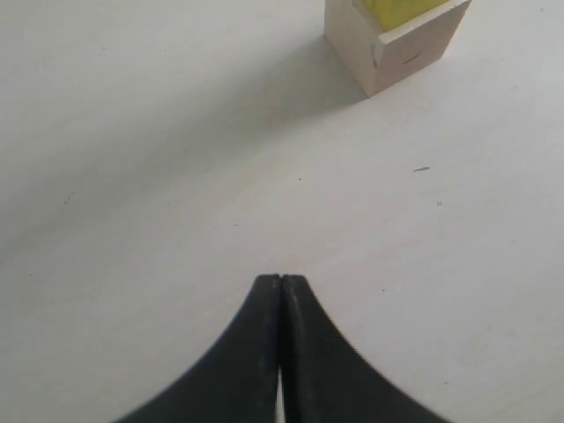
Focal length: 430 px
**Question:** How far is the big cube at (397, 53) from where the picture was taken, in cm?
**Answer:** I'd say 34.1 centimetres.

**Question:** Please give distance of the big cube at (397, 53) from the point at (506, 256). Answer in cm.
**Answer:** Approximately 18.1 centimetres.

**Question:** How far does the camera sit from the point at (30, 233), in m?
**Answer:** Roughly 0.372 metres from the viewpoint.

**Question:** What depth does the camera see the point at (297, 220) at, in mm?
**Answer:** About 363 millimetres from the camera.

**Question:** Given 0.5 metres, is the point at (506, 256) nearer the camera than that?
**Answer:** Yes.

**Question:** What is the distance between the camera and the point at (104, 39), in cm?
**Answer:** About 42.4 centimetres from the camera.

